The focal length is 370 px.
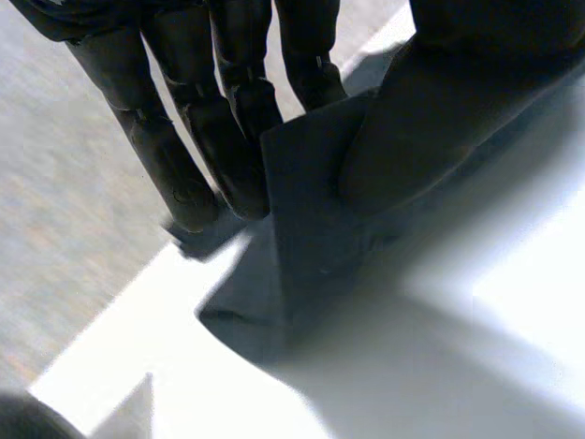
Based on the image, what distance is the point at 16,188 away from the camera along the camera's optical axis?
52.9 cm

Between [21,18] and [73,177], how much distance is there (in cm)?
22.4

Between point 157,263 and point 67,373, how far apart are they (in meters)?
0.19

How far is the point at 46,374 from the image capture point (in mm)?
553

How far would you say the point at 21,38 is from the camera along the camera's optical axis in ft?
1.68

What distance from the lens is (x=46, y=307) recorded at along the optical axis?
0.56m

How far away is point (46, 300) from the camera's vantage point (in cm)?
56.2

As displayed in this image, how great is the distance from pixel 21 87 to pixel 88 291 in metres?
0.32

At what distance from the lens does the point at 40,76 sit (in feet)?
1.73

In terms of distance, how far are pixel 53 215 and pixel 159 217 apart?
0.15 meters

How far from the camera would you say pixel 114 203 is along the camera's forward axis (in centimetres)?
58.9

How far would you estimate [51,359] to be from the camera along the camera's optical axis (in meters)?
0.57

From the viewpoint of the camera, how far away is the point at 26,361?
0.56m

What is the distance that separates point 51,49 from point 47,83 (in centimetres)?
4.9

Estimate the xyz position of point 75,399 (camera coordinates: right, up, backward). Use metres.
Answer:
(-0.255, -0.212, -0.426)

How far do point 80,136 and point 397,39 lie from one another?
0.57 meters

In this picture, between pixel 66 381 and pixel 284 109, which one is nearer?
pixel 66 381

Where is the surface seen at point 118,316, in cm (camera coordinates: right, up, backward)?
(-25.0, -14.0, -52.3)

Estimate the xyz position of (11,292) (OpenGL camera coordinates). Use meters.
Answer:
(-0.417, -0.108, -0.541)
